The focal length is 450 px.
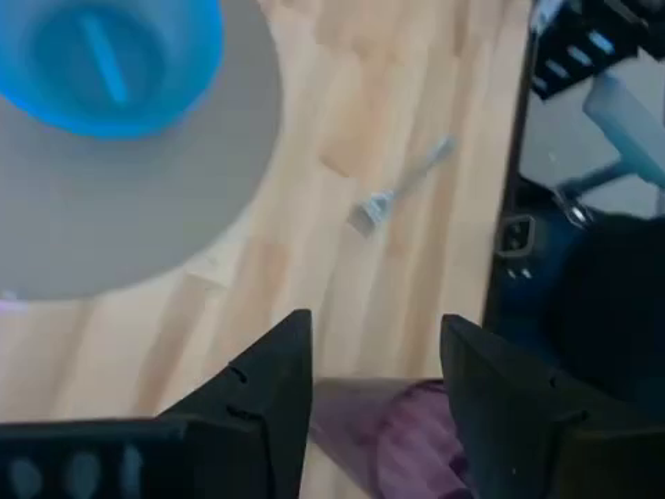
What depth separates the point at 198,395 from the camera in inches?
2.59

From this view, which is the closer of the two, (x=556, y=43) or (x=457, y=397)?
(x=457, y=397)

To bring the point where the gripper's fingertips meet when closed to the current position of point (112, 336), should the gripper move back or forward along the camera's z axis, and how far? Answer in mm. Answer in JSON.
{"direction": "forward", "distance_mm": 218}

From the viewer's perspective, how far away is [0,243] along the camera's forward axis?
0.999 feet

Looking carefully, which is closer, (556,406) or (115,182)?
(556,406)

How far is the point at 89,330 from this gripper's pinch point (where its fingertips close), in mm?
284

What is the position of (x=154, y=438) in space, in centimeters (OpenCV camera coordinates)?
(-1.4, 1.5, 3.5)

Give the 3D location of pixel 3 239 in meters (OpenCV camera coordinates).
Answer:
(-0.222, -0.007, 0.305)

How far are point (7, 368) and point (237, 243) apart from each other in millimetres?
178

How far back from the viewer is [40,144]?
1.057ft

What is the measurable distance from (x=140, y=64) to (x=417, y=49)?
301mm

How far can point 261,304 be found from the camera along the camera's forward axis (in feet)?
1.238

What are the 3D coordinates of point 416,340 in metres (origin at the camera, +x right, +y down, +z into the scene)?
(0.083, 0.089, 0.440)

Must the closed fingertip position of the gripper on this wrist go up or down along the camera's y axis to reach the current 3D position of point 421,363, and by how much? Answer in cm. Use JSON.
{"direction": "down", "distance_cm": 9.3}

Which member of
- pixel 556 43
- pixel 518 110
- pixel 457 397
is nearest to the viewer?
pixel 457 397

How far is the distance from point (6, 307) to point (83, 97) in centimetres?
15.9

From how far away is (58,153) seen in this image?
0.326m

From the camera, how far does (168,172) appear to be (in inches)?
14.09

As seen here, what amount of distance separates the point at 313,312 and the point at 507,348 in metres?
0.320

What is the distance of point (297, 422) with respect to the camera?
0.274ft

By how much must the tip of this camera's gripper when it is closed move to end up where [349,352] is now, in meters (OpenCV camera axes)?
(0.003, 0.074, 0.298)

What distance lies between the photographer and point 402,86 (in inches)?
19.06

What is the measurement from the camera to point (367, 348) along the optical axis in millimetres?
415

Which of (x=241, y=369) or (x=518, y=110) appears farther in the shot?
(x=518, y=110)

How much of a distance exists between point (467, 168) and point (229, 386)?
47.5 centimetres

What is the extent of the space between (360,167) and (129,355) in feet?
0.853

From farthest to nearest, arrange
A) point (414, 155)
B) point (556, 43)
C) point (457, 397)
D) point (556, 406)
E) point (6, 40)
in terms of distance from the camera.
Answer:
1. point (556, 43)
2. point (414, 155)
3. point (6, 40)
4. point (457, 397)
5. point (556, 406)
